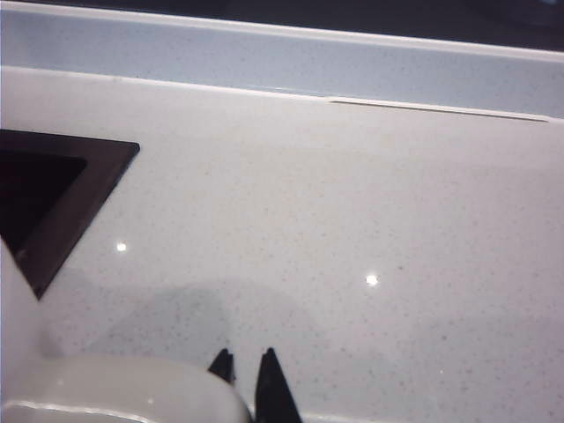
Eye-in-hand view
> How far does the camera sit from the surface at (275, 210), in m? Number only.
0.24
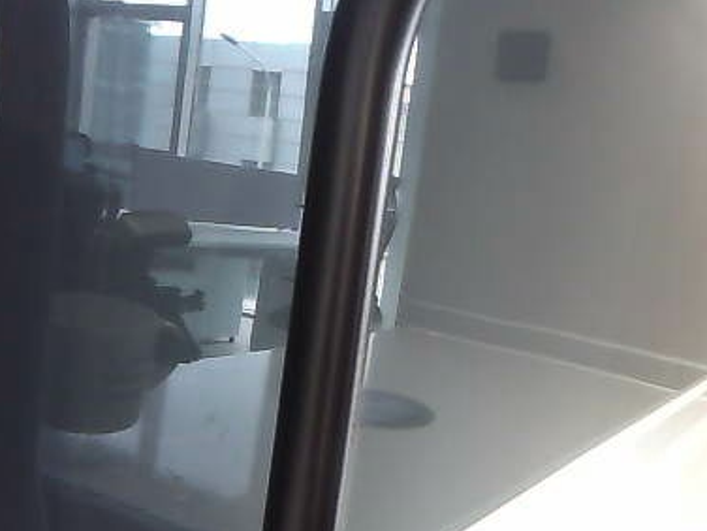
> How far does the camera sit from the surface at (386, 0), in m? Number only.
0.23
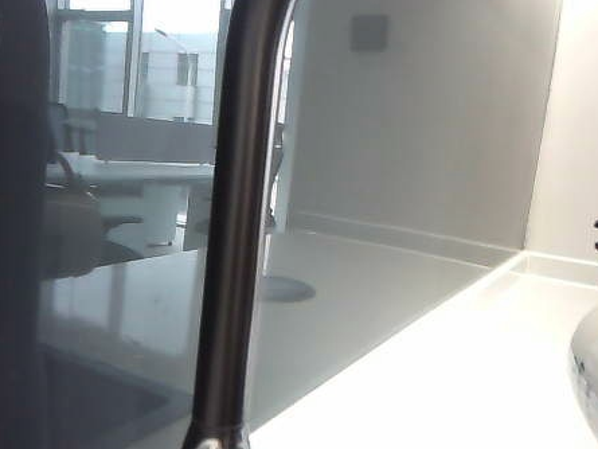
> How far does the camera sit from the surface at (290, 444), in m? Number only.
0.48
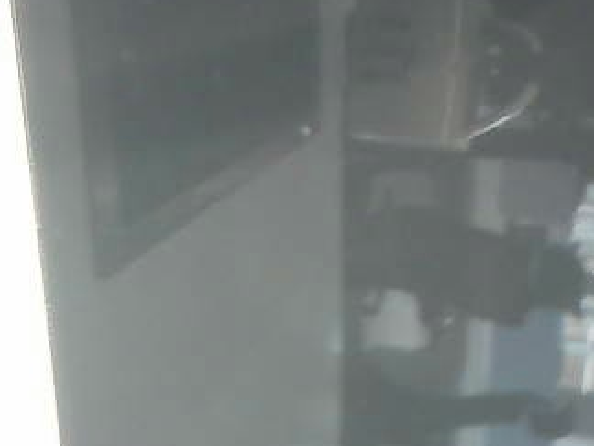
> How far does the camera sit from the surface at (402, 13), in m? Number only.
0.27
